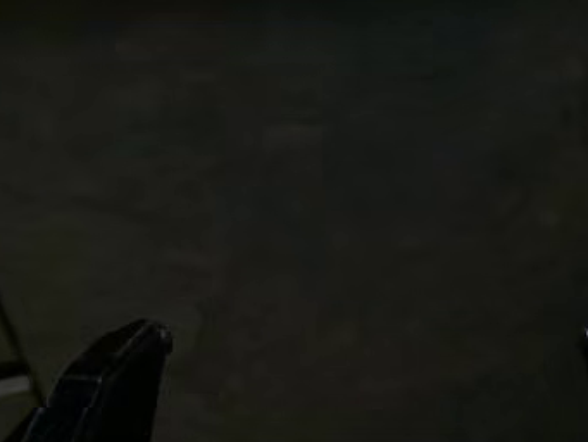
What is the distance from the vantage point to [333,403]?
355 millimetres

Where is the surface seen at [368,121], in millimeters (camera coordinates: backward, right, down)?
(-230, 24, -32)

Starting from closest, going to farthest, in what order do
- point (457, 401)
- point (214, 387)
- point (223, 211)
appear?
1. point (223, 211)
2. point (214, 387)
3. point (457, 401)

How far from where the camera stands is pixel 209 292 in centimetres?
26.9

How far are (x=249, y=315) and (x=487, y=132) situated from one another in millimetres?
117

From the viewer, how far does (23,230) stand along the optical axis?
22.4 centimetres

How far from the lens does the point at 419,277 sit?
0.299m

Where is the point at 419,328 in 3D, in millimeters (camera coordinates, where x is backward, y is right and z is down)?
(-327, 60, 51)

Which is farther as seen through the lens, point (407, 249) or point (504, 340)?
point (504, 340)

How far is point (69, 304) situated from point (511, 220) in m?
0.177

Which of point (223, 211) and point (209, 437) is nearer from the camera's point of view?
point (223, 211)

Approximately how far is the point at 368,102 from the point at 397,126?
1.7 cm

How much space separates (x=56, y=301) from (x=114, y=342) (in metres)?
0.163

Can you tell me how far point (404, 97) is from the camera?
8.91 inches

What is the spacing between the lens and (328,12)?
19.8cm

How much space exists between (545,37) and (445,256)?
0.102 m

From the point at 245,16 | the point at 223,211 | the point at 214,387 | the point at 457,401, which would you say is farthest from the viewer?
the point at 457,401

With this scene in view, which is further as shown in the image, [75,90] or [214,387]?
[214,387]

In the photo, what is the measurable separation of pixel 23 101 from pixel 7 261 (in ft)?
0.203

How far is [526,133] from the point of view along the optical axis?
25.5cm

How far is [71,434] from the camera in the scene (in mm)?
77

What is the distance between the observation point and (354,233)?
26.7 cm

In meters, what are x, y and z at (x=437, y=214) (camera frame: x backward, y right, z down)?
(-0.273, 0.056, -0.002)
